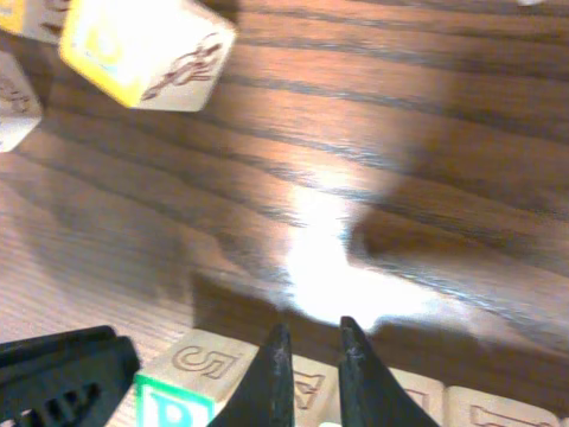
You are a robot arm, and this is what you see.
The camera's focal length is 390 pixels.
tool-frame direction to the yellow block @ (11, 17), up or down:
up
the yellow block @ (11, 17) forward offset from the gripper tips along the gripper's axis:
0.05 m
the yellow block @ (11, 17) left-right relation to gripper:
left
